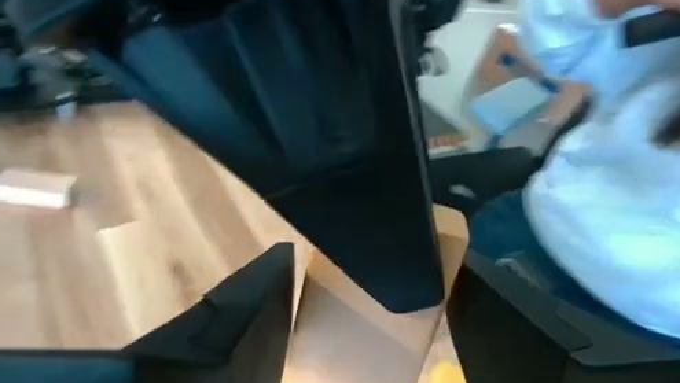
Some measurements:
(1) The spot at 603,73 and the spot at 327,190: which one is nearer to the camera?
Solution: The spot at 327,190.
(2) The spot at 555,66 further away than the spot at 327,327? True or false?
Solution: True.
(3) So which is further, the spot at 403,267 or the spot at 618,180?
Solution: The spot at 618,180.
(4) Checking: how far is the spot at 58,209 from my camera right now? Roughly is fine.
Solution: 40 centimeters.
